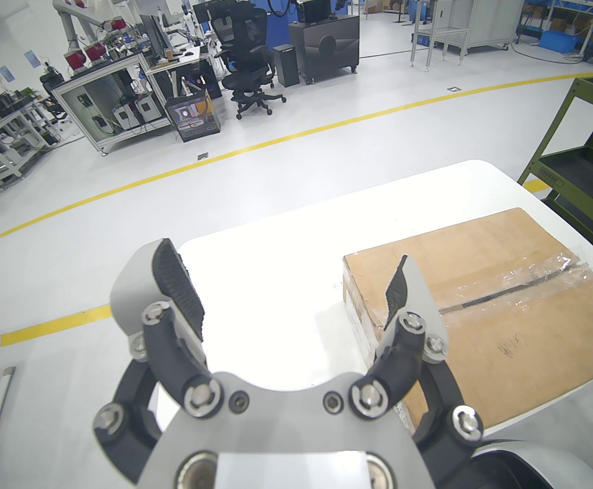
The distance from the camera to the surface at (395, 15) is 5870 mm.
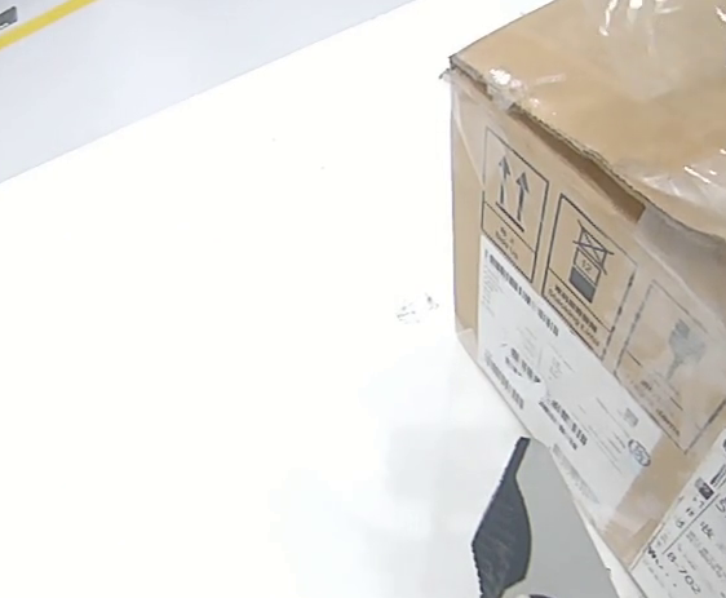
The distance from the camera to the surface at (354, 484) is 313 mm.
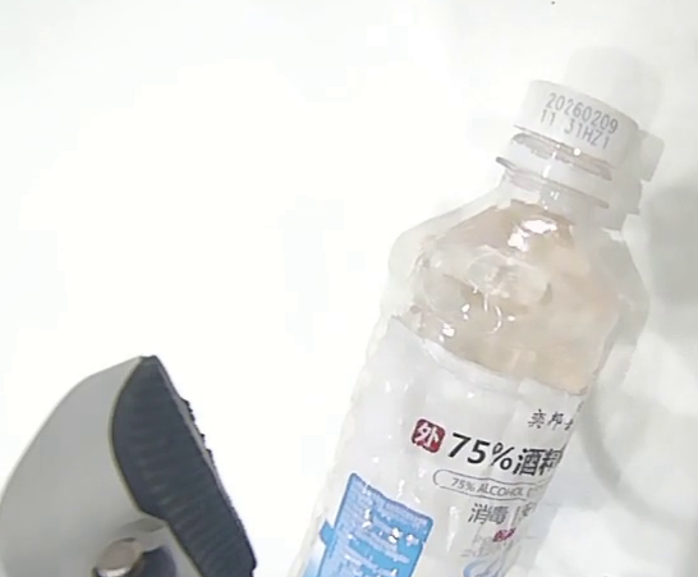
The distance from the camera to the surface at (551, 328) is 142 mm.
